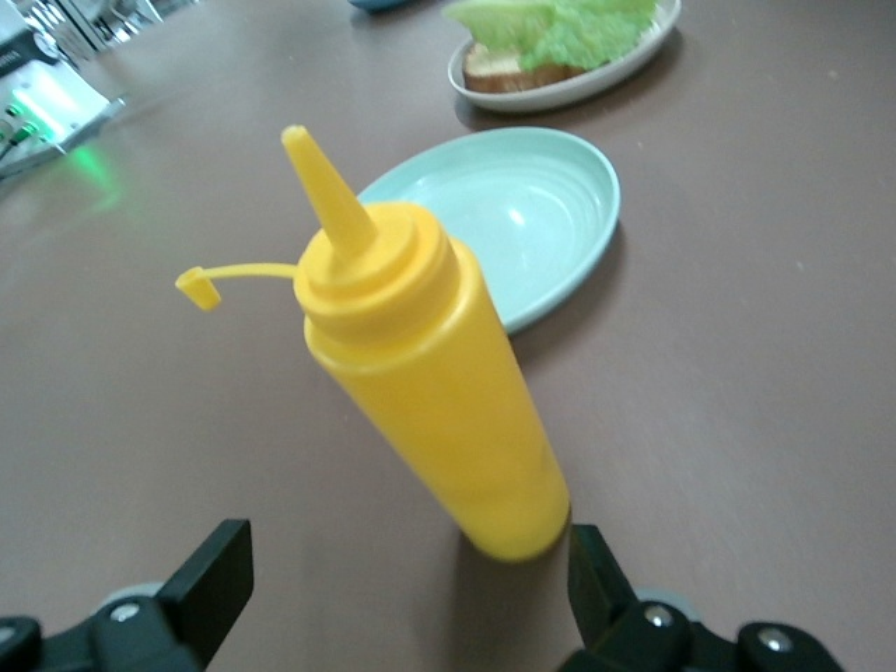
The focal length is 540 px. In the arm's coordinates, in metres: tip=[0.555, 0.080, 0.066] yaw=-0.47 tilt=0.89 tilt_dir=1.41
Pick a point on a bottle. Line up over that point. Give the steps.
Bottle: pixel (427, 388)
Where the gripper would land: (484, 596)
Gap right in the picture ≈ 0.025 m (measured in the arm's xy plane; from this camera angle, the point appears left of the landing spot)
Gap up in the picture ≈ 0.013 m
Picture right, in the arm's axes = (cos(yaw), sin(yaw)) = (cos(-0.47), sin(-0.47)) = (0.892, -0.453)
Picture up, in the arm's axes = (-sin(yaw), cos(yaw)) = (0.453, 0.892)
Move = gap right × picture right + gap up × picture up = 0.025 × (0.892, -0.453) + 0.013 × (0.453, 0.892) = (0.028, 0.000) m
Target = tip + move = (0.555, 0.080) + (0.028, 0.000) = (0.583, 0.080) m
Distance to move = √(0.028² + 0.000²) = 0.028 m
Lined up before the move (within 0.02 m)? 0.028 ≥ 0.02, so no
